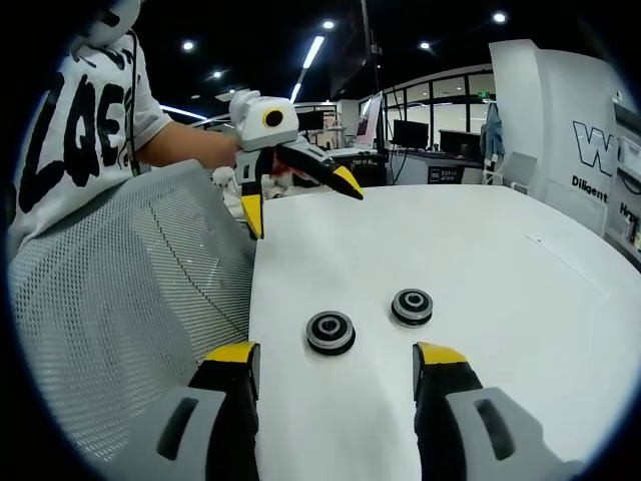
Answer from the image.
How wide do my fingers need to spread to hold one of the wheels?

4.4 cm

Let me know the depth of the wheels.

17.6 cm

